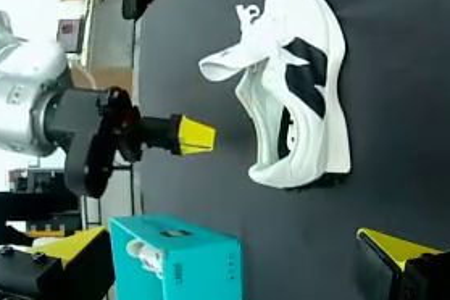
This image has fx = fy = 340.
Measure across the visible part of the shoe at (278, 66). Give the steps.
Actual span ≈ 25.7 cm
Edge pixels: (250, 5), (329, 176)
Span in pixels = √((329 − 250)² + (176 − 5)²) = 188 px
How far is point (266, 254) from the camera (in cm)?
52.7
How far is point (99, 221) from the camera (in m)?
3.176
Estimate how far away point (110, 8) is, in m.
3.407
